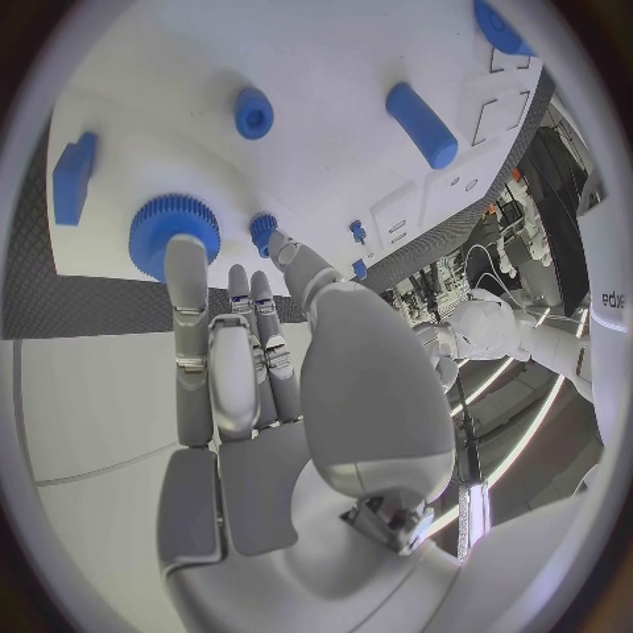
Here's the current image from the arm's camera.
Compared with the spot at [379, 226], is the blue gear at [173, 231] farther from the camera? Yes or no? No.
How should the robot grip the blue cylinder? Pinch it gently around its sides.
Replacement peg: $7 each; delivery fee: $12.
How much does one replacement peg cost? $7
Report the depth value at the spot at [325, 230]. 0.176 m.
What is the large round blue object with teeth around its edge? It is a gear.
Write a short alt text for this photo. A grey and white robot hand reaches toward blue parts on a white board.
